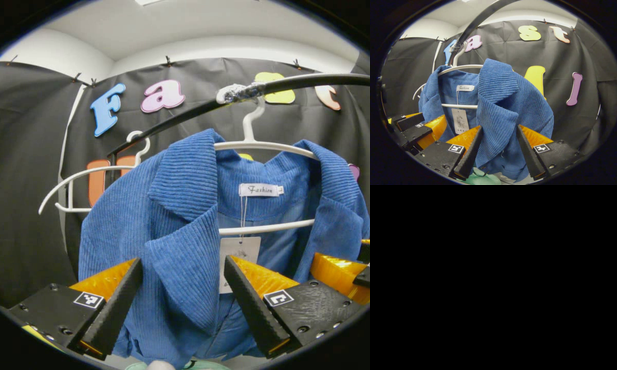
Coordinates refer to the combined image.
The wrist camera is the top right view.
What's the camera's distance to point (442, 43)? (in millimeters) 858 mm
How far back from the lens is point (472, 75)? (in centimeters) 21.7 cm
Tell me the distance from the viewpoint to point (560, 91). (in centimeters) 44.5 cm
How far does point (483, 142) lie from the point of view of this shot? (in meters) 0.125 m
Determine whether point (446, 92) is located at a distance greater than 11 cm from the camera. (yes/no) Yes
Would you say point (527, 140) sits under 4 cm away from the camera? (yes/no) No
